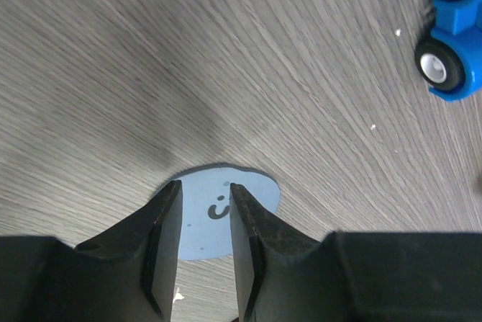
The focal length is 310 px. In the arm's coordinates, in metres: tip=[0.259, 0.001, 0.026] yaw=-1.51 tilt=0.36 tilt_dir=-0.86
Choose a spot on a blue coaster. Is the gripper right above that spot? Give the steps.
Blue coaster: pixel (206, 181)
Where the gripper would land: (194, 167)
Error right in the image ≈ 0.005 m
Error up in the image ≈ -0.010 m
Image right, in the arm's axes = (cos(yaw), sin(yaw)) = (cos(-1.51), sin(-1.51)) = (0.061, -0.998)
Image up, in the arm's axes = (-sin(yaw), cos(yaw)) = (0.998, 0.061)
Move = error right * image right + error up * image up = 0.005 * (0.061, -0.998) + (-0.010) * (0.998, 0.061) = (-0.010, -0.006) m
Target = tip + move = (0.259, 0.001) + (-0.010, -0.006) = (0.249, -0.005) m
Length of the move = sqrt((-0.010)^2 + (-0.006)^2) = 0.012 m
Lined up (within 0.02 m)? 0.012 < 0.02, so yes
